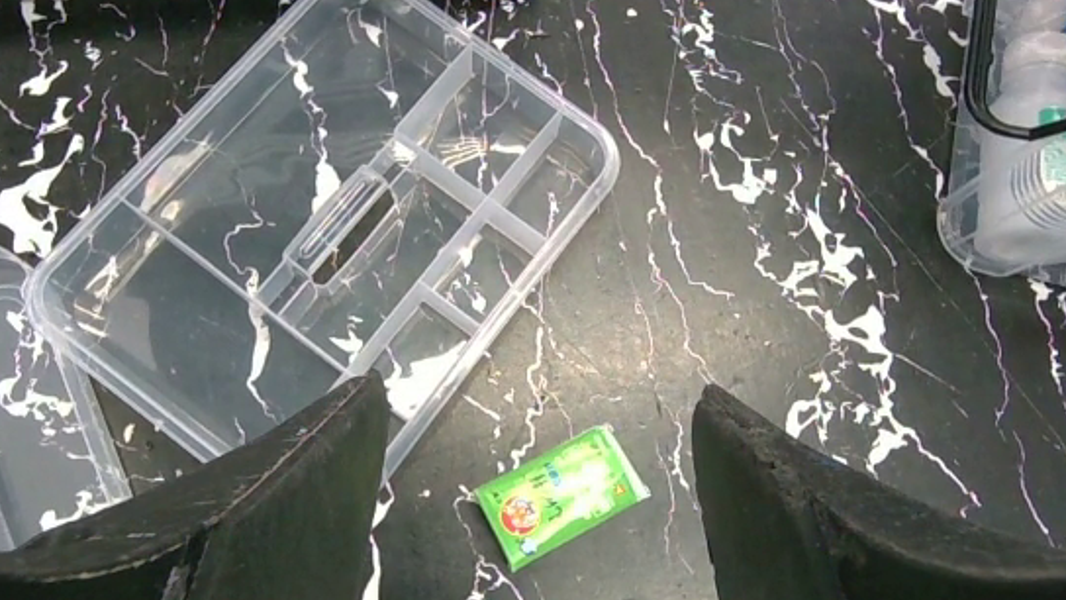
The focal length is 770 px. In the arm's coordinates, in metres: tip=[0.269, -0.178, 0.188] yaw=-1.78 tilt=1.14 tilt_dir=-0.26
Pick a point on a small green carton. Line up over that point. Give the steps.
Small green carton: at (543, 504)
Where the gripper would land: (497, 460)
Error right in the image: about 0.017 m
Error up in the image: about -0.018 m
Image right, in the arm's axes = (cos(yaw), sin(yaw)) = (cos(-1.78), sin(-1.78)) = (-0.208, -0.978)
Image up, in the arm's axes = (-sin(yaw), cos(yaw)) = (0.978, -0.208)
Move = error right * image right + error up * image up = 0.017 * (-0.208, -0.978) + (-0.018) * (0.978, -0.208) = (-0.021, -0.013) m
Goal = tip + move = (0.269, -0.178) + (-0.021, -0.013) = (0.248, -0.191) m
Length of the move = sqrt((-0.021)^2 + (-0.013)^2) = 0.025 m
Lined up before moving (within 0.02 m)? 0.025 >= 0.02, so no
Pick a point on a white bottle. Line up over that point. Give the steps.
White bottle: at (1035, 193)
Where the gripper would land: (497, 460)
Error right in the image: about 0.207 m
Error up in the image: about 0.101 m
Image right, in the arm's axes = (cos(yaw), sin(yaw)) = (cos(-1.78), sin(-1.78)) = (-0.208, -0.978)
Image up, in the arm's axes = (-sin(yaw), cos(yaw)) = (0.978, -0.208)
Move = error right * image right + error up * image up = 0.207 * (-0.208, -0.978) + 0.101 * (0.978, -0.208) = (0.056, -0.223) m
Goal = tip + move = (0.269, -0.178) + (0.056, -0.223) = (0.325, -0.401) m
Length of the move = sqrt(0.056^2 + (-0.223)^2) = 0.230 m
Lined up before moving (within 0.02 m)? 0.230 >= 0.02, so no
